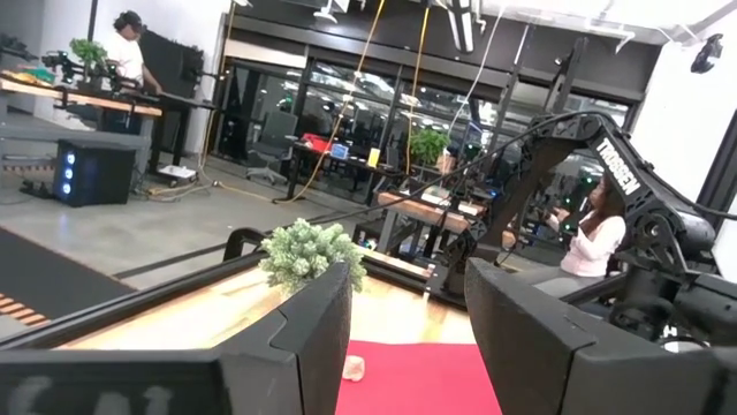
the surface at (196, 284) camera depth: 552 millimeters.
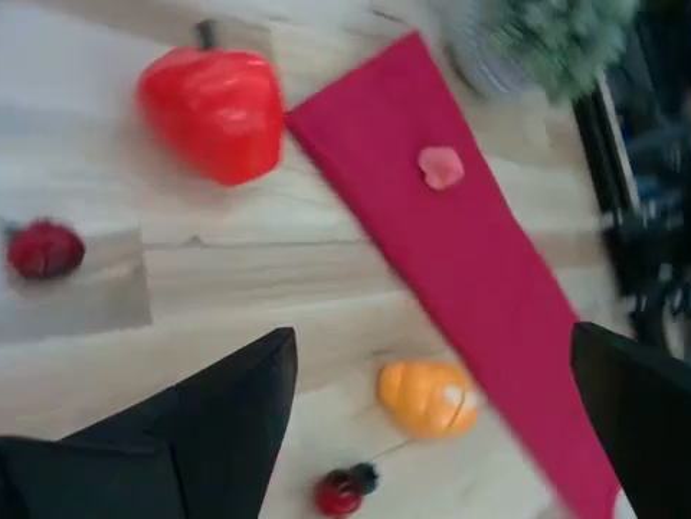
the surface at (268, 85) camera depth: 198 millimeters.
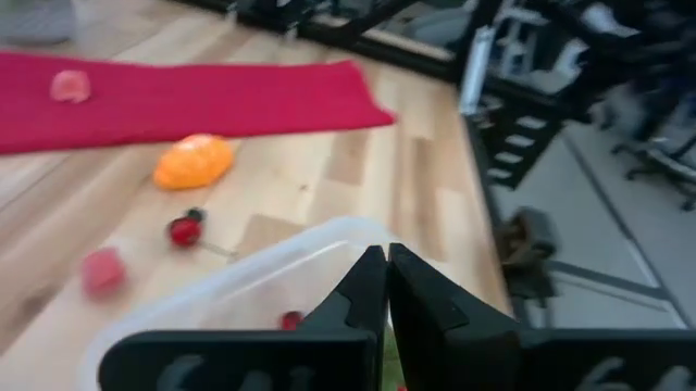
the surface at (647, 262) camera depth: 1841 millimeters.
